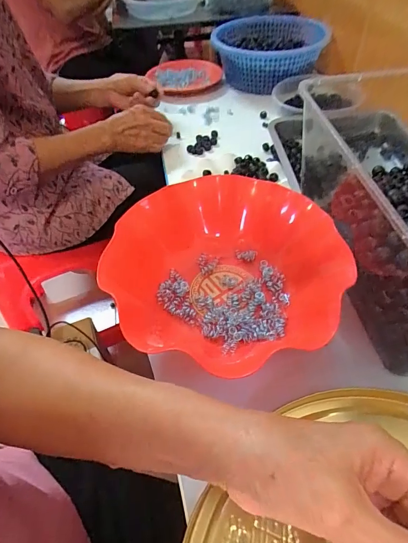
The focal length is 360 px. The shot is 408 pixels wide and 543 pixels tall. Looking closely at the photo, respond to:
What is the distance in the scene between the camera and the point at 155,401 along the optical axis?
0.226m

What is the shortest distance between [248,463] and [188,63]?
100.8 centimetres

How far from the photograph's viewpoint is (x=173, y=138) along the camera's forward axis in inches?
27.84

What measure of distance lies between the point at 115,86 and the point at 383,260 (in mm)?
708

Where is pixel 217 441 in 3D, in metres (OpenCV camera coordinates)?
(0.007, 0.094, 0.196)

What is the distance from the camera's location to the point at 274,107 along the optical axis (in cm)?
76.0

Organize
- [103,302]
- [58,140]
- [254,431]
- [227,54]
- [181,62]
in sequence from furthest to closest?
[103,302] → [181,62] → [227,54] → [58,140] → [254,431]

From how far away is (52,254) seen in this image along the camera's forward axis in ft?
2.575

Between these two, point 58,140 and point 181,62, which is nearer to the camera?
point 58,140

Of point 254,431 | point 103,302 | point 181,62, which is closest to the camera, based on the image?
point 254,431

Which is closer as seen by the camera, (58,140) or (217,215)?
(217,215)

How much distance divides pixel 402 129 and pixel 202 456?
67.3 centimetres

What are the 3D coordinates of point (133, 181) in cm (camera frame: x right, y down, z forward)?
(-15.7, -20.1, 79.1)

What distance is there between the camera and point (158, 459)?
0.226m

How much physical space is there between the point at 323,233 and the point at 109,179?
52.0cm

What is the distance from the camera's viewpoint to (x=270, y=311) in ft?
1.169

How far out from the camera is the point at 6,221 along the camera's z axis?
667 millimetres

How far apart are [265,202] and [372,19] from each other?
1.866 ft

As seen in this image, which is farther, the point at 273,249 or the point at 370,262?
the point at 273,249

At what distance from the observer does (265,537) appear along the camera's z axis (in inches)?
9.93

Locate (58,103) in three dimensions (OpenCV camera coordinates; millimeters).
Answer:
(-346, -401, 847)

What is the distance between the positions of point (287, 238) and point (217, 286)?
0.301 feet

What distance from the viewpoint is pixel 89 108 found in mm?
832
